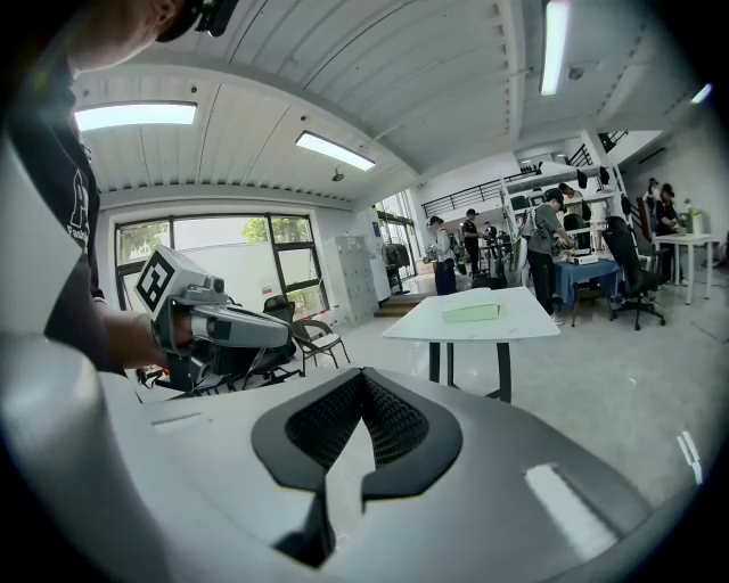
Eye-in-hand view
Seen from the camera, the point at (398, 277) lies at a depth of 4.919 m.
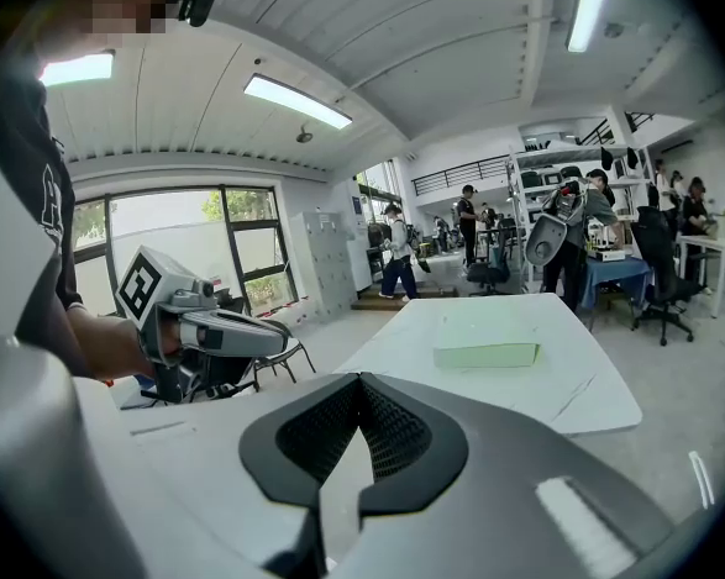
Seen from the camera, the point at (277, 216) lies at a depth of 3.122 m.
